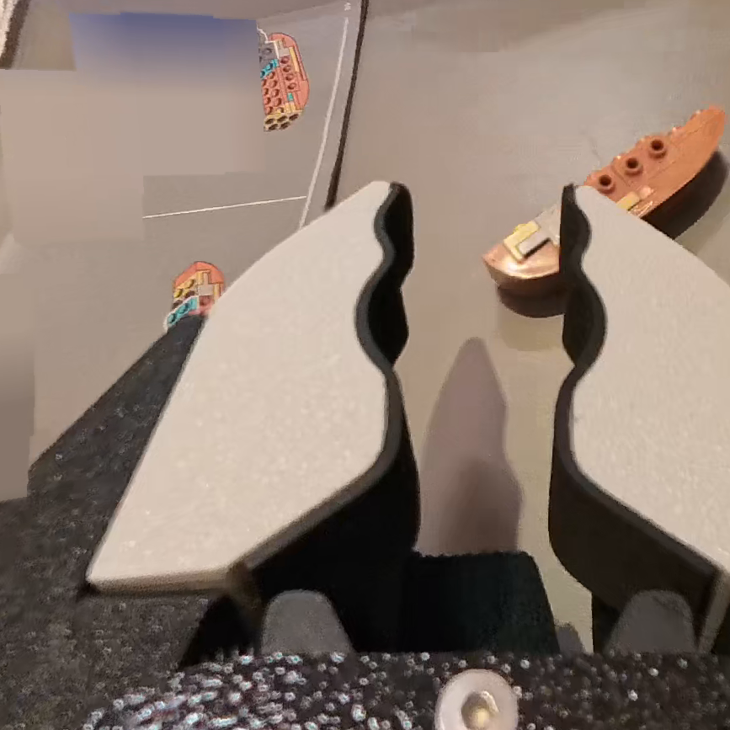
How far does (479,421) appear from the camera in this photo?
0.561ft

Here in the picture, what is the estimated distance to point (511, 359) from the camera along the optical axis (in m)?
0.173

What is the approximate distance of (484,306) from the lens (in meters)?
0.181

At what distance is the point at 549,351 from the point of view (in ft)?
0.554

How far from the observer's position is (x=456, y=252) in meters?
0.191

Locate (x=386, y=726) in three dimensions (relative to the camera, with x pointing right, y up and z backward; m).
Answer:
(0.002, -0.025, -0.054)

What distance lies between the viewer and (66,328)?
0.755 feet

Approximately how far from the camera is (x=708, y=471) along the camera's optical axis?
69 millimetres

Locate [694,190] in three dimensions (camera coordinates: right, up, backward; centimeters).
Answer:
(8.9, 4.7, -16.6)

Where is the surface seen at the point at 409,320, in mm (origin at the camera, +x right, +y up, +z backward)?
(13, 13, -189)

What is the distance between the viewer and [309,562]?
0.071 metres

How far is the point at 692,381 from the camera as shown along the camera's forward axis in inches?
3.07
